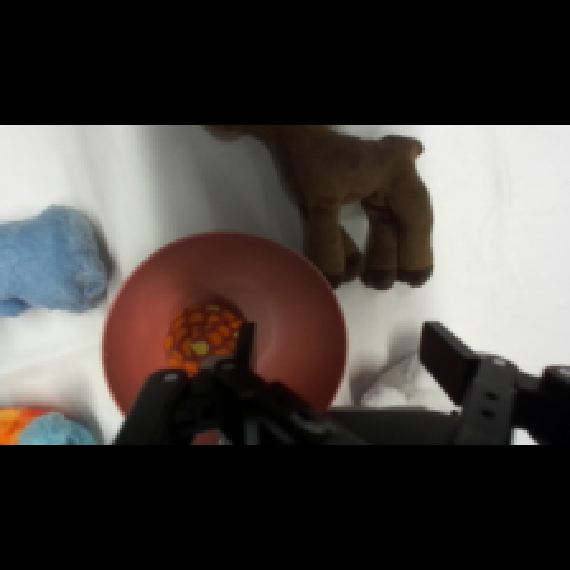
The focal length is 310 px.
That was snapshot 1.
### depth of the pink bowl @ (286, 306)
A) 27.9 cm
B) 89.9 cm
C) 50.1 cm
A)

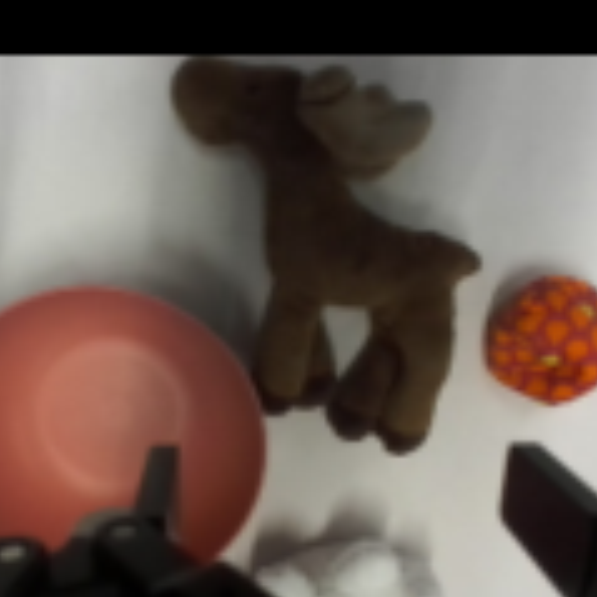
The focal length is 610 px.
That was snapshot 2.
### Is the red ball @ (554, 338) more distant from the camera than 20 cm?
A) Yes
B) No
A)

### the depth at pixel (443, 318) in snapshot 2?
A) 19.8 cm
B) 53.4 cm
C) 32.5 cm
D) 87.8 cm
C)

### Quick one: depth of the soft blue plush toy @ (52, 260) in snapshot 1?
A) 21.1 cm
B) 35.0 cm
A)

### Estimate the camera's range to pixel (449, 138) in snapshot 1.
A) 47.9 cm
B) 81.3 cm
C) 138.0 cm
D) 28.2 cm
D)

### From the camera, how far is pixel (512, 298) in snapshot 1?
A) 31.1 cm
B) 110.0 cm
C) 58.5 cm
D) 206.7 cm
A)

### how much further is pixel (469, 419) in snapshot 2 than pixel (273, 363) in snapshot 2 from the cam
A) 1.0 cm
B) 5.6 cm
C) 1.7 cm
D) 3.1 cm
B)

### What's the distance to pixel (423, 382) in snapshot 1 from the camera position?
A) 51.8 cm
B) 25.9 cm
B)

